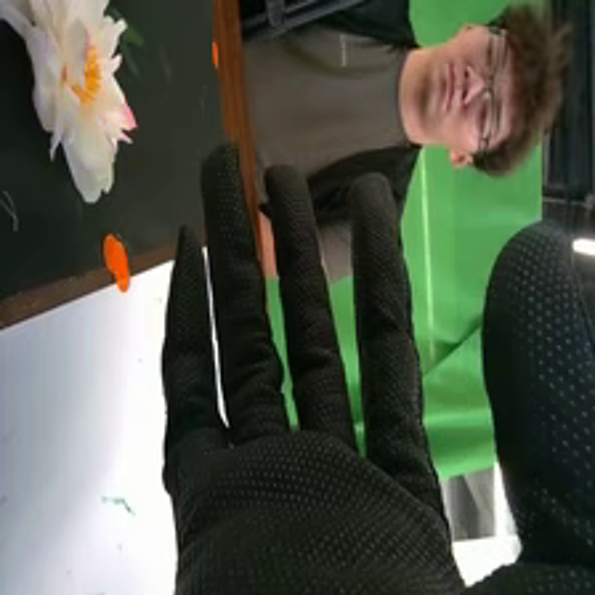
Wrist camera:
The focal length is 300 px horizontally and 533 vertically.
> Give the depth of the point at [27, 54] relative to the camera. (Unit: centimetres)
13.9
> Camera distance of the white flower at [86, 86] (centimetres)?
15.5
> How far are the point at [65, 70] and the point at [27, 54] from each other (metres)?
0.014
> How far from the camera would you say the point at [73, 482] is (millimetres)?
146
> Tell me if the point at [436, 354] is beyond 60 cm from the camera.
Yes
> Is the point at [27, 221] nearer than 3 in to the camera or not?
No
